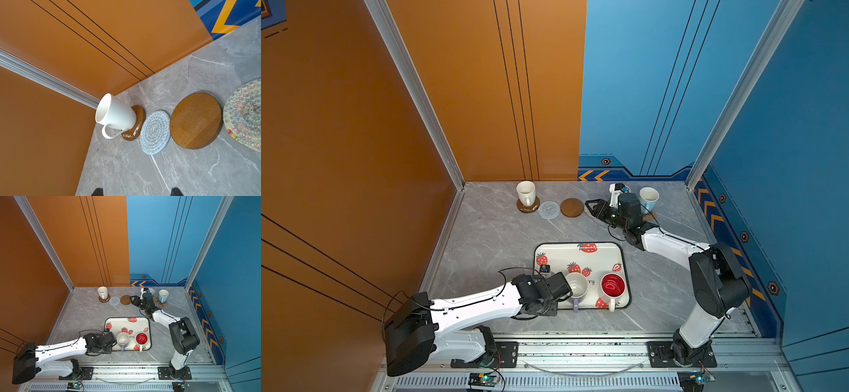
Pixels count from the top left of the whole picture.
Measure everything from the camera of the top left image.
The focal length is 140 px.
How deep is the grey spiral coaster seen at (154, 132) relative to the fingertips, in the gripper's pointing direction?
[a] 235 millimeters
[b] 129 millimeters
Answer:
[a]
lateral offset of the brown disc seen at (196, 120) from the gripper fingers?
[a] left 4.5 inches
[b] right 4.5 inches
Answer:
[b]
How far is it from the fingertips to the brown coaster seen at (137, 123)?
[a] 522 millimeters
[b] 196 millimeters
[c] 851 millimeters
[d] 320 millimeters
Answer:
[d]
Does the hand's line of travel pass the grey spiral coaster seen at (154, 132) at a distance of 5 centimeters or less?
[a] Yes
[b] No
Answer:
[b]
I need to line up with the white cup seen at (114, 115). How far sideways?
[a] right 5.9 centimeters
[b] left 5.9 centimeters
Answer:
[b]
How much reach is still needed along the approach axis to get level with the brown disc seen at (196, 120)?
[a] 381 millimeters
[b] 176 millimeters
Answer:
[b]
